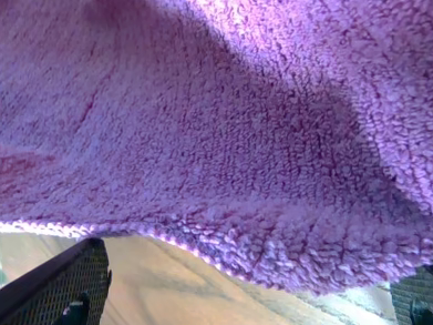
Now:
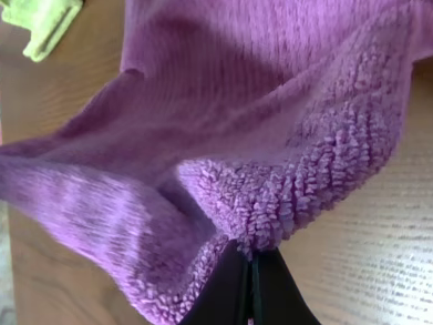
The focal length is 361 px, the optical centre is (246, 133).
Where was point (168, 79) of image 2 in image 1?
out of view
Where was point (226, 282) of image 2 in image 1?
on the gripper
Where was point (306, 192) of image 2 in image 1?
moved
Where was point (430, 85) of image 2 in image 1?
out of view
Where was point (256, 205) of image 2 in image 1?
moved
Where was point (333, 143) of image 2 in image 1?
moved
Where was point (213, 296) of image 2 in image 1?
on the gripper
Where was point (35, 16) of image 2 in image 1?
out of view
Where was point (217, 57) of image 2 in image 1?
out of view
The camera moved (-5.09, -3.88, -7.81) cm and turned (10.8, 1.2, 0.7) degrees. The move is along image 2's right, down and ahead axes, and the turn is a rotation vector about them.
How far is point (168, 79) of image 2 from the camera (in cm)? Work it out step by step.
Same point in image 1: out of view, so can't triangulate
Estimated depth ≈ 29.4 cm
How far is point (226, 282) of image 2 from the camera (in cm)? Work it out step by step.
Same point in image 1: it moves with the camera, so can't triangulate
Estimated depth ≈ 6.9 cm
